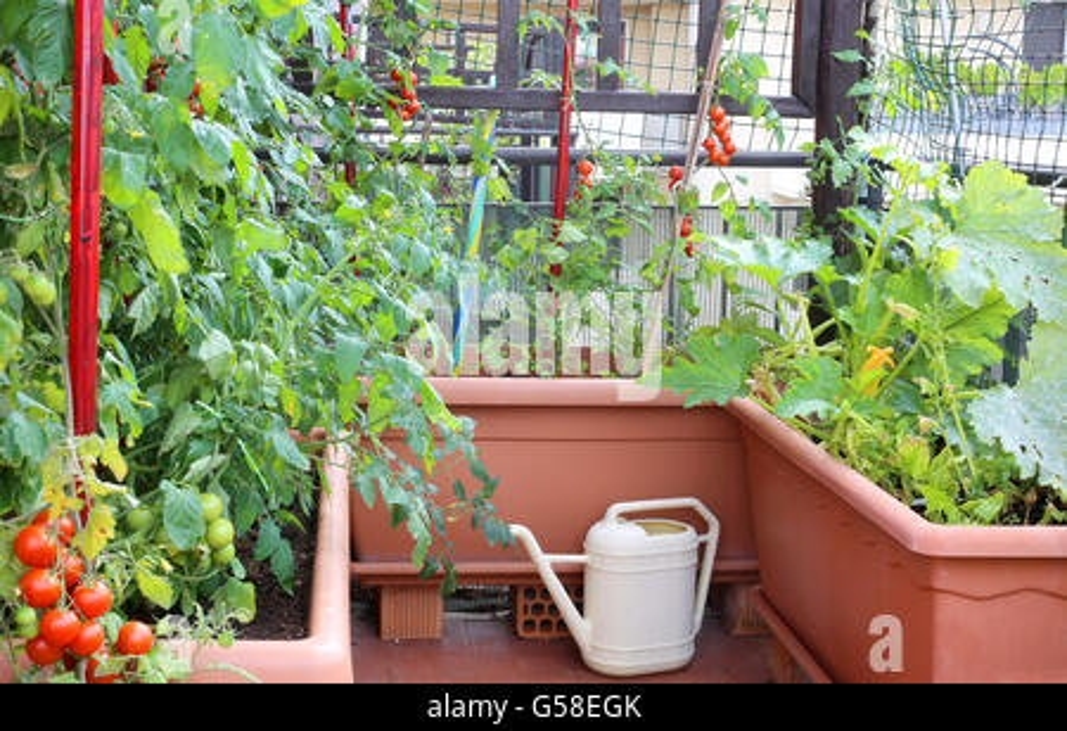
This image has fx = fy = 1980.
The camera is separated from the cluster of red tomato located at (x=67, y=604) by 2.265 metres.
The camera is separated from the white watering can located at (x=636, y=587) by 3.493 metres.
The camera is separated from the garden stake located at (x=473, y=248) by 3.907 metres.
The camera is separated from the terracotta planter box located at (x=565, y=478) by 3.718 metres.
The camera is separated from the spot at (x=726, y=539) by 3.753 metres.
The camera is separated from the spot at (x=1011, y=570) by 2.840 metres.
